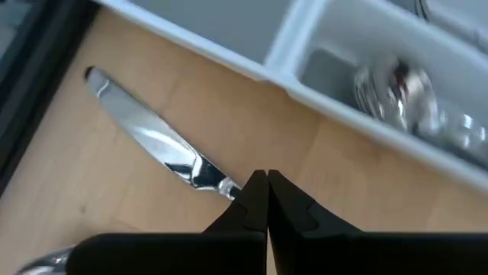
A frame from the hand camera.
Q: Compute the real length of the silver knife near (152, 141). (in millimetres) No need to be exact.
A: Approx. 119 millimetres
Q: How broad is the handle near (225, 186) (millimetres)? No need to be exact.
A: Approx. 21 millimetres
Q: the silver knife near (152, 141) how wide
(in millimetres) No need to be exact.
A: Approx. 21 millimetres
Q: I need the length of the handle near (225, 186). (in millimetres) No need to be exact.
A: Approx. 119 millimetres
